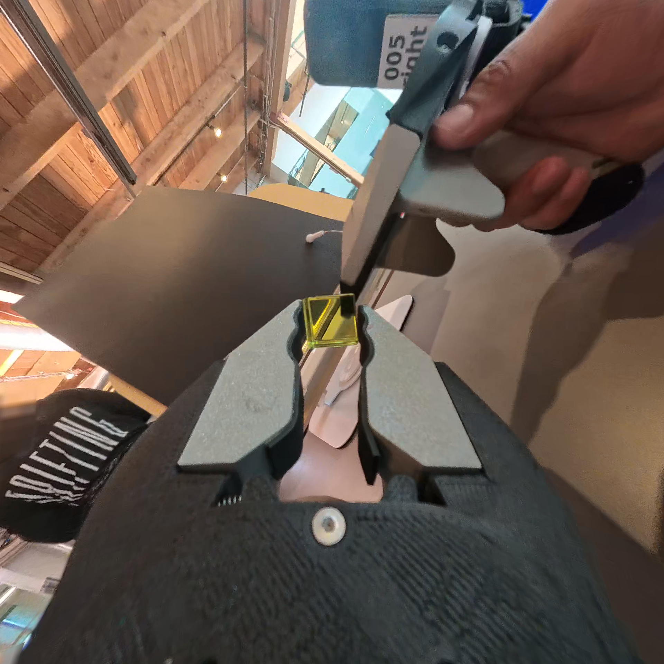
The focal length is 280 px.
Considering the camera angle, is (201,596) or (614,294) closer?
(201,596)

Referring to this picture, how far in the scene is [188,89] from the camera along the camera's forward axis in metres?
3.77

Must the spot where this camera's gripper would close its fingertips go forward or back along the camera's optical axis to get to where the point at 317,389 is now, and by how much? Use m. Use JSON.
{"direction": "forward", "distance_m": 0.108}

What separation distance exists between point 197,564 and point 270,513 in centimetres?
1.3

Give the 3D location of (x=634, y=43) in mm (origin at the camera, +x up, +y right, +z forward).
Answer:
(113, 118, 109)

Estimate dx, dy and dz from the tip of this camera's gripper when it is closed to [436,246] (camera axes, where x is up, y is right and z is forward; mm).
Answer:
(38, 66, 21)

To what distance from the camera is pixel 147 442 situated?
68mm

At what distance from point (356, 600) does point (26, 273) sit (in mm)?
4245

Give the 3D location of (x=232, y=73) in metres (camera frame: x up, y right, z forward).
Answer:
(3.806, -1.459, 4.101)

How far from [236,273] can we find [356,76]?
0.748 ft

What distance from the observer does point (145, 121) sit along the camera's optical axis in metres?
3.43

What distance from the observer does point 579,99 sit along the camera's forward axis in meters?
0.12

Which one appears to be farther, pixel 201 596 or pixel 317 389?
pixel 317 389

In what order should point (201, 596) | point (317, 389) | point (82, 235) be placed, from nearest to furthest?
point (201, 596), point (317, 389), point (82, 235)

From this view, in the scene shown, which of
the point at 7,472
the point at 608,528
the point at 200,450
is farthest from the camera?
the point at 7,472

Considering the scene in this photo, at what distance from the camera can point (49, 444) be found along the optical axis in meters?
0.88

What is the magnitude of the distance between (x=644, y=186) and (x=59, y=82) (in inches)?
128.52

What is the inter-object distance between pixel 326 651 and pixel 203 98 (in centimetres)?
547.0

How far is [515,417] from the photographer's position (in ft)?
0.52

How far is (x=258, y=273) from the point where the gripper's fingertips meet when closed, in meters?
0.21

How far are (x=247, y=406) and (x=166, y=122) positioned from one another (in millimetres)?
5142

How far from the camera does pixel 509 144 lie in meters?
0.14

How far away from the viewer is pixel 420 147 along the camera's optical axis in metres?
0.12

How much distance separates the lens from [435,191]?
0.391 ft

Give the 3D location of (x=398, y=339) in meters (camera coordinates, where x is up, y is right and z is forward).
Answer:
(-0.003, 0.025, 0.106)

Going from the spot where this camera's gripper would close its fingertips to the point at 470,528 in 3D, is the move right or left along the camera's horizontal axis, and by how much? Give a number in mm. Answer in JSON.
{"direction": "right", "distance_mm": 25}
